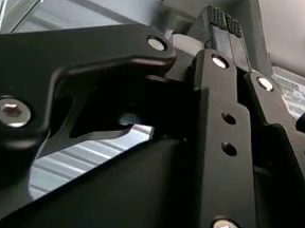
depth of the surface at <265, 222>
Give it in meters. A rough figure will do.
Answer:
0.08 m
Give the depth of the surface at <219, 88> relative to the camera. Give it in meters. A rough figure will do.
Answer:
0.11 m
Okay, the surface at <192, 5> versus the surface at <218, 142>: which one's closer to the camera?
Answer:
The surface at <218, 142>
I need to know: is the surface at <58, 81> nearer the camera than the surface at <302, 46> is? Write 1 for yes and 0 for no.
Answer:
1
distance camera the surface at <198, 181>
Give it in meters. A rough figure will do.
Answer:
0.07 m
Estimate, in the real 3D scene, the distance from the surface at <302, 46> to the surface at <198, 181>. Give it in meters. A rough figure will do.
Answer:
0.34 m
